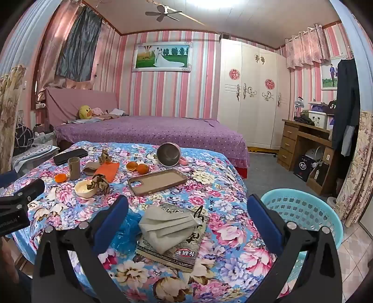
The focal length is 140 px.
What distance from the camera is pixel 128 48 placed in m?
2.530

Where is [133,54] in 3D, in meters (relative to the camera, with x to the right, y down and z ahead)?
(-1.238, -2.292, 2.591)

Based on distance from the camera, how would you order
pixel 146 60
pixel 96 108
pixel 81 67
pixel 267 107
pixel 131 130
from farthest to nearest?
pixel 146 60, pixel 267 107, pixel 96 108, pixel 81 67, pixel 131 130

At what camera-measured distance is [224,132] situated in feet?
4.282

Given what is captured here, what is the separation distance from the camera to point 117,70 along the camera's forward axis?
106.47 inches

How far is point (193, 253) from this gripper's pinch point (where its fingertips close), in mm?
110

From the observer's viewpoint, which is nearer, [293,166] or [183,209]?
[183,209]

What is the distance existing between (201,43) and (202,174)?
3307 mm

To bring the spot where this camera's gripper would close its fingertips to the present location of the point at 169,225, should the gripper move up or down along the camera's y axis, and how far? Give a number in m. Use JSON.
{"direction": "down", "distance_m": 0.068}

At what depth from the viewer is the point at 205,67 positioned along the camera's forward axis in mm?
2715

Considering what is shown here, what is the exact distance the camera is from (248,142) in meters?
2.580

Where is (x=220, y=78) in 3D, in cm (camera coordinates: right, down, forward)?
(60.5, -132.2, 224.1)

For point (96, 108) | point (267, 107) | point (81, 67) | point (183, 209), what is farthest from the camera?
point (267, 107)

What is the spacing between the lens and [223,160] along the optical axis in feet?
1.772

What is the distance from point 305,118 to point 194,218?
2310mm

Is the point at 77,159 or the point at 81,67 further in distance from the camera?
the point at 81,67

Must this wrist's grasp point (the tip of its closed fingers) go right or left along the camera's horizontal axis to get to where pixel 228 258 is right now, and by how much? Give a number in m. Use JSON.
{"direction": "right", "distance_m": 0.061}

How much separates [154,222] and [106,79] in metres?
3.302

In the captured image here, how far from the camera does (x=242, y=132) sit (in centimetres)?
252.5

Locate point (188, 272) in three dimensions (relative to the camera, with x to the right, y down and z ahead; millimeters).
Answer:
(3, 159, 143)

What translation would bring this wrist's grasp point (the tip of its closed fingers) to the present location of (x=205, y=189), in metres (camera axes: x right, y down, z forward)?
(0.045, 0.054, 0.218)

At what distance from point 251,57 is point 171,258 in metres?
3.032

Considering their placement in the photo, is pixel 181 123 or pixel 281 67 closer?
pixel 181 123

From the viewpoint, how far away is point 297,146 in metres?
1.640

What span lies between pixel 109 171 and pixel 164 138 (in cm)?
80.5

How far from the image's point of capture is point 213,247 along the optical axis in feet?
0.614

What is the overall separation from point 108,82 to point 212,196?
10.994 ft
